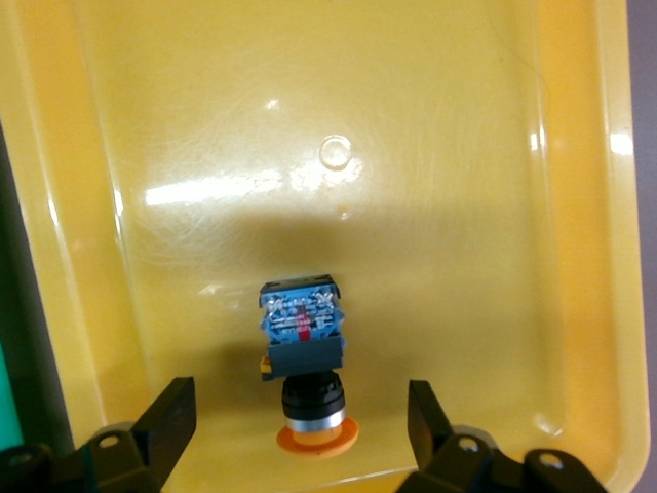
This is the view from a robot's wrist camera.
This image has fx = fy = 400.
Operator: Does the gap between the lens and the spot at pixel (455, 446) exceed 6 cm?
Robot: Yes
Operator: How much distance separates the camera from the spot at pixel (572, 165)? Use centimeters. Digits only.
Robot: 19.5
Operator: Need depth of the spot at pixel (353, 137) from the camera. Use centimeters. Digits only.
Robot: 19.4
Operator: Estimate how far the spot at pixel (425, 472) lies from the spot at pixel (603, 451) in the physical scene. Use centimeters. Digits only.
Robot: 17.5
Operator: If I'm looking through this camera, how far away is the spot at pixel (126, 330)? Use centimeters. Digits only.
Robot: 18.6
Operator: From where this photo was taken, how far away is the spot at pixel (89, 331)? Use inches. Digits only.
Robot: 6.6
